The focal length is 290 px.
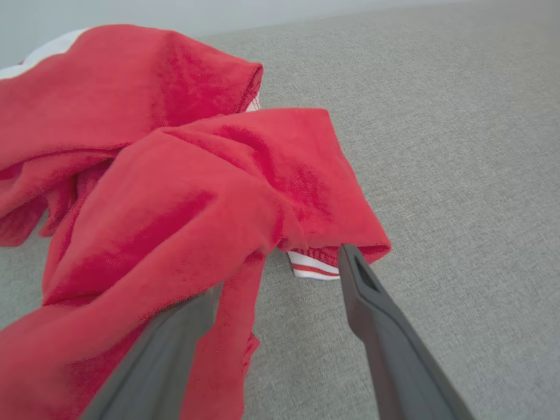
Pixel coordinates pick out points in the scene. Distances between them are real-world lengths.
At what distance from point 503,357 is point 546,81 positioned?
0.792 ft

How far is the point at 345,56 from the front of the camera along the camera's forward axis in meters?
0.239

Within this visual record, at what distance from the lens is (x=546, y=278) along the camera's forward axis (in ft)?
0.515

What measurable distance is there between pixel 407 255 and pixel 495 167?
96mm

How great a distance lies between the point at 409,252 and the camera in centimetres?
15.8

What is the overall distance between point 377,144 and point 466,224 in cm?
7.4

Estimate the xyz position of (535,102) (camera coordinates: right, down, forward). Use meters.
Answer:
(0.204, -0.087, 0.225)

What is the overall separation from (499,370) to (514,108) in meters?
0.194

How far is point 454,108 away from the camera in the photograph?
0.214 metres

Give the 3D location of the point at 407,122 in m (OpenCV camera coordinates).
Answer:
(0.089, -0.062, 0.204)

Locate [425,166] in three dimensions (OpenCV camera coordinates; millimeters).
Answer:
(93, -28, 185)

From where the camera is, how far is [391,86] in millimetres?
223

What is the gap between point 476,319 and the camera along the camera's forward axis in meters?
0.144

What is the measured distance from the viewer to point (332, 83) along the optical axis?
0.723ft

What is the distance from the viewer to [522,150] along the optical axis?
0.651 ft

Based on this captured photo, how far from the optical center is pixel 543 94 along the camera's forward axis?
232 mm

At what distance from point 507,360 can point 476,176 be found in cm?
11.1

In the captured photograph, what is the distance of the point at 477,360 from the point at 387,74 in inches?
8.12
